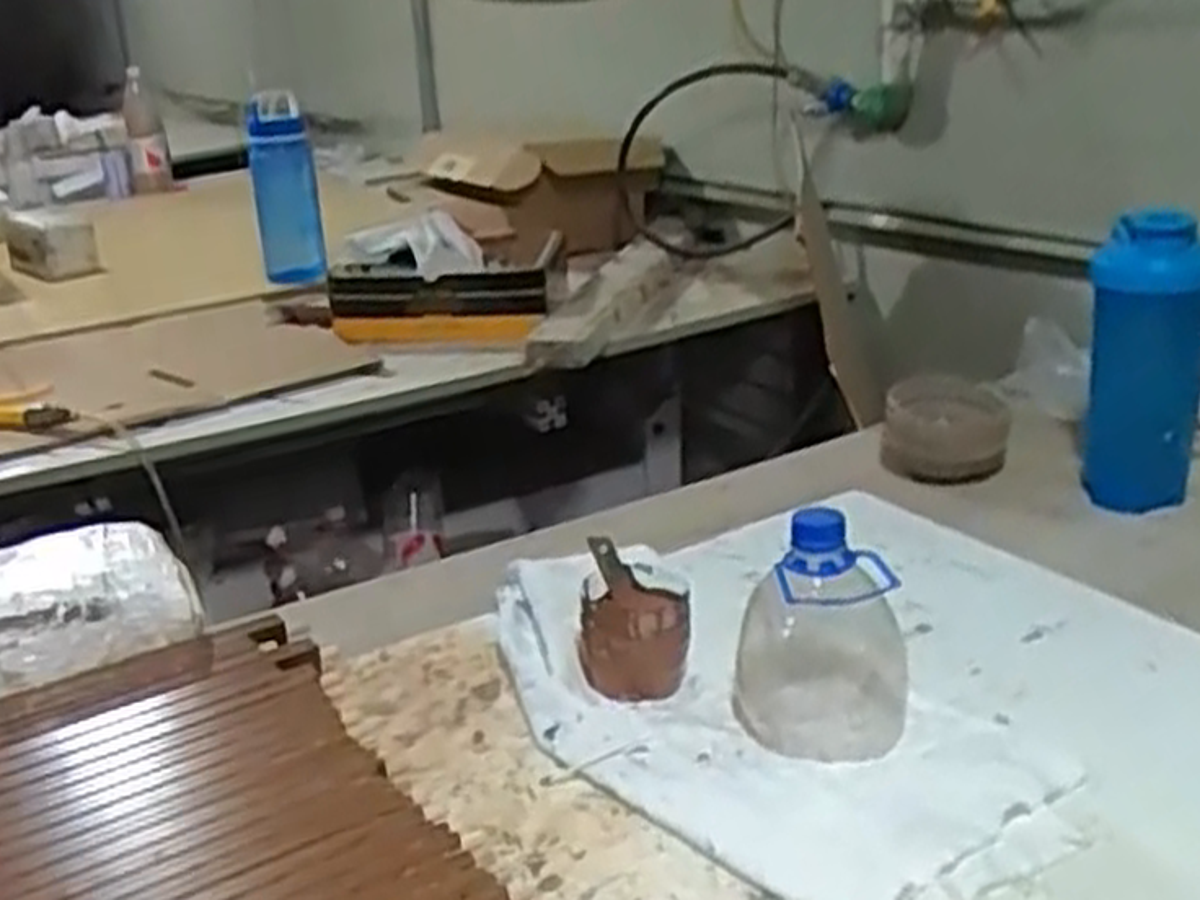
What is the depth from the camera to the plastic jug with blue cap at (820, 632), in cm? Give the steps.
Opposite edges: (820, 503), (820, 762)
Physical size across the view ~ 15.1 cm
Size in the image = 762 - 503 = 259 px
Focal length ~ 1250 px
Distance from the camera = focal length * physical size / size in the image = 1250 * 15.1 / 259 = 72.9 cm
